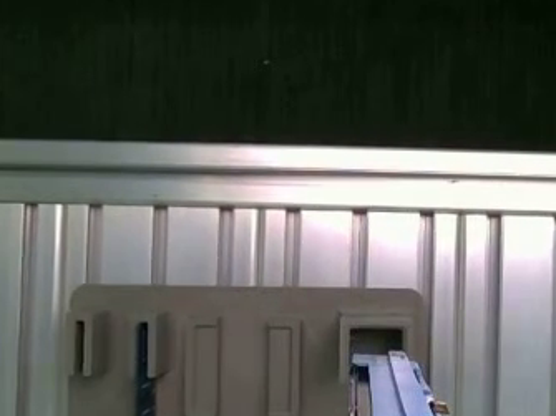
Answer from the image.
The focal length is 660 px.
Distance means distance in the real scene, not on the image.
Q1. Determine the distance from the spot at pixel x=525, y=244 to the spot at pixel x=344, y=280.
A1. About 10.9 cm apart.

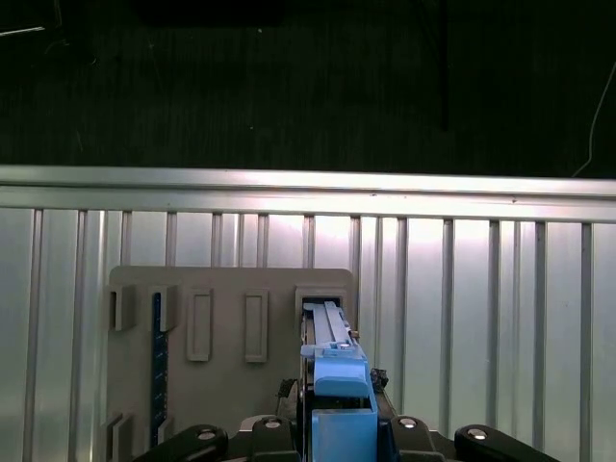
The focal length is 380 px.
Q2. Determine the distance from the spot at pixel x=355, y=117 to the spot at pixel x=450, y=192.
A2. About 86.4 cm apart.

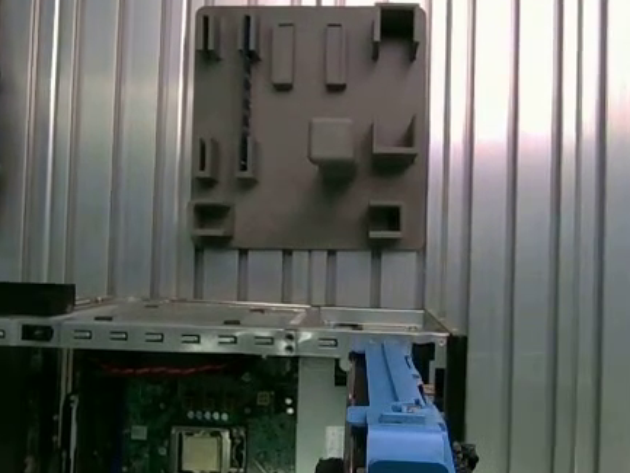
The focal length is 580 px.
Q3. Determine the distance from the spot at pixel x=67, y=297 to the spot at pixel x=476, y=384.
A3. About 33.7 cm apart.

